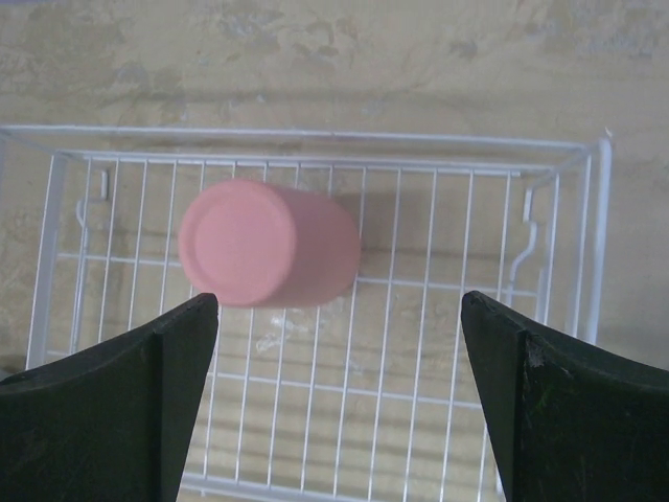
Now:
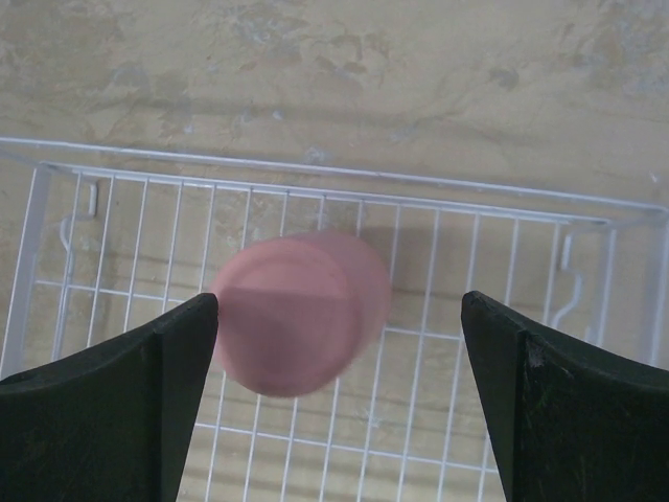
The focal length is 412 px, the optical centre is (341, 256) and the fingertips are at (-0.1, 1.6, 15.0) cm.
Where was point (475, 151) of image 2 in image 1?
[438, 118]
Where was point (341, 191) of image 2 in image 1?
[313, 159]
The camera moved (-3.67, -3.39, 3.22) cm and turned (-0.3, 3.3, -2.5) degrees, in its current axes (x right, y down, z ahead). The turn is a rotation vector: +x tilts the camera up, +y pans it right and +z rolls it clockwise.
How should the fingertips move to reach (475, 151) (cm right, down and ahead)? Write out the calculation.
Same point in image 1: (438, 118)
Lens distortion: small
Without the rotation = (438, 118) rotated by (0.3, -3.3, 2.5) degrees = (419, 121)
Parallax in x = 419 - 475 = -56 px
Pixels from centre = 419 - 341 = 78 px
Depth = (focal length * move right - pixels from centre * move ahead) / parallax = (412 * (-3.67) - 78 * 3.22) / (-56) = (-1512.04 - 251.16) / (-56) = -1763.2 / (-56) = 31.5 cm
Right of the camera = (x - centre x) * depth / focal length = (475 - 341) * 31.5 / 412 = 10.2 cm
Down from the camera = (y - centre y) * depth / focal length = (151 - 256) * 31.5 / 412 = -8.0 cm
Offset = (right, down, depth) - fingertips = (10.2, -8.0, 31.5) - (-0.1, 1.6, 15.0) = (10.3, -9.6, 16.5) cm
If I closed now, would that point be between the fingertips? no
